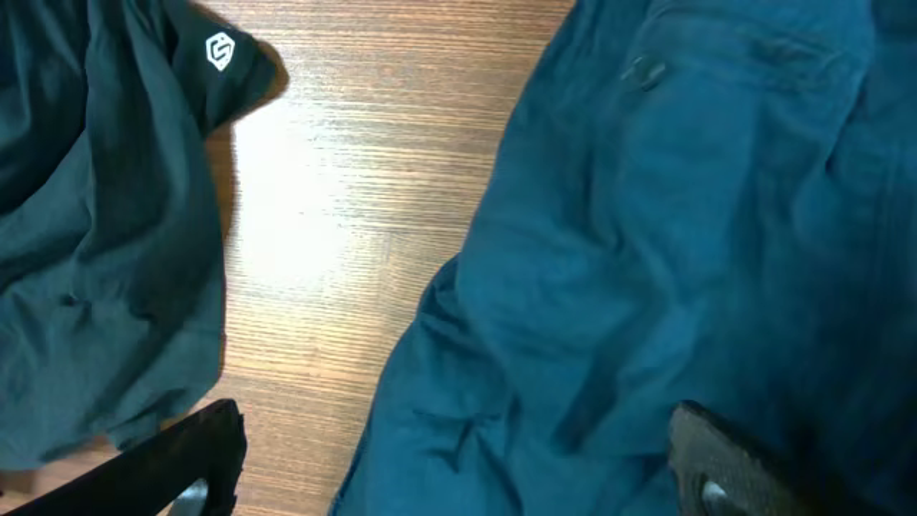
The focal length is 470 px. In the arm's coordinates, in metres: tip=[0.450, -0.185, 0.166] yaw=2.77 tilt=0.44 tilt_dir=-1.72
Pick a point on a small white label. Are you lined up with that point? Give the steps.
Small white label: pixel (221, 45)
Spot straight below the gripper: (489, 309)
Error right in the picture: about -0.149 m
Error up in the picture: about 0.147 m
Picture right, in the arm's axes = (cos(yaw), sin(yaw)) = (cos(2.77), sin(2.77)) = (-0.932, 0.363)
Picture up, in the arm's axes = (-sin(yaw), cos(yaw)) = (-0.363, -0.932)
Move = error right * picture right + error up * picture up = -0.149 * (-0.932, 0.363) + 0.147 * (-0.363, -0.932) = (0.086, -0.191) m
Target = tip + move = (0.450, -0.185) + (0.086, -0.191) = (0.536, -0.376) m
Distance to move = sqrt(0.086^2 + (-0.191)^2) = 0.209 m
Lined up (within 0.02 m)? 0.209 >= 0.02, so no
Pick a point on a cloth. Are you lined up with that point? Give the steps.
Cloth: pixel (119, 92)
Spot straight below the gripper: (489, 309)
Error right in the picture: about -0.194 m
Error up in the picture: about 0.115 m
Picture right, in the arm's axes = (cos(yaw), sin(yaw)) = (cos(2.77), sin(2.77)) = (-0.932, 0.363)
Picture up, in the arm's axes = (-sin(yaw), cos(yaw)) = (-0.363, -0.932)
Move = error right * picture right + error up * picture up = -0.194 * (-0.932, 0.363) + 0.115 * (-0.363, -0.932) = (0.139, -0.178) m
Target = tip + move = (0.450, -0.185) + (0.139, -0.178) = (0.589, -0.363) m
Distance to move = sqrt(0.139^2 + (-0.178)^2) = 0.226 m
Lined up (within 0.02 m)? 0.226 >= 0.02, so no
